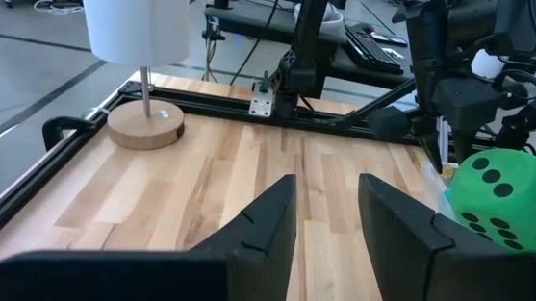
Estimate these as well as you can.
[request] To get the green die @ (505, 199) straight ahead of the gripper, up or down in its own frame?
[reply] down
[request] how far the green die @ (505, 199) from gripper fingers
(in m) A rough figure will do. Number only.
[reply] 0.26
